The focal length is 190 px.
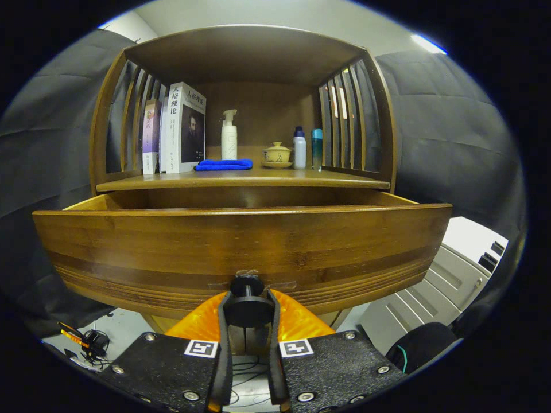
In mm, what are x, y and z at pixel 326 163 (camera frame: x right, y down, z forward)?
(172, -164, 596)

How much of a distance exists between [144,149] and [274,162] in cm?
34.4

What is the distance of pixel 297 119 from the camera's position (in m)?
0.590

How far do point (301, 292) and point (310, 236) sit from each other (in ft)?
0.216

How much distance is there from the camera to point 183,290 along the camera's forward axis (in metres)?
0.139

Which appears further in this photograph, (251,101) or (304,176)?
(251,101)

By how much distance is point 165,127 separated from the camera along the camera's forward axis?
347 millimetres

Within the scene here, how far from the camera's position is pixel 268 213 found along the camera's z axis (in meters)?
0.135

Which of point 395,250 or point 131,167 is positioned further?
point 131,167

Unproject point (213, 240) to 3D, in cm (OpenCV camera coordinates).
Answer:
(-4.6, 2.9, 13.2)

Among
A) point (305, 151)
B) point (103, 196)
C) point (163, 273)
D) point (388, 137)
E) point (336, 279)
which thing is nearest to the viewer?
point (163, 273)

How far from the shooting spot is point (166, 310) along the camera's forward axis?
0.138 m

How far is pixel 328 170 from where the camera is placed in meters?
0.564

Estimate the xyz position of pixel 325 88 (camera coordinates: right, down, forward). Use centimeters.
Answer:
(19.1, -47.0, 51.1)

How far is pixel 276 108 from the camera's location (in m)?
0.565

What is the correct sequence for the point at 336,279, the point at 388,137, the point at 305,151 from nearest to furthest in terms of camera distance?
the point at 336,279 → the point at 388,137 → the point at 305,151

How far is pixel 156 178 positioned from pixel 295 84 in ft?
1.964

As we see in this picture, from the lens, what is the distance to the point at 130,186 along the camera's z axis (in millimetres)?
236

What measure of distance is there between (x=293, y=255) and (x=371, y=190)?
0.878ft

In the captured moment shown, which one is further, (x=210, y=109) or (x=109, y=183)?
(x=210, y=109)

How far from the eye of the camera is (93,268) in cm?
11.7

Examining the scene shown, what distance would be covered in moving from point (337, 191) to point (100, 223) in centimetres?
41.5

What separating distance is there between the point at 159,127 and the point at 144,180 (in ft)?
0.732
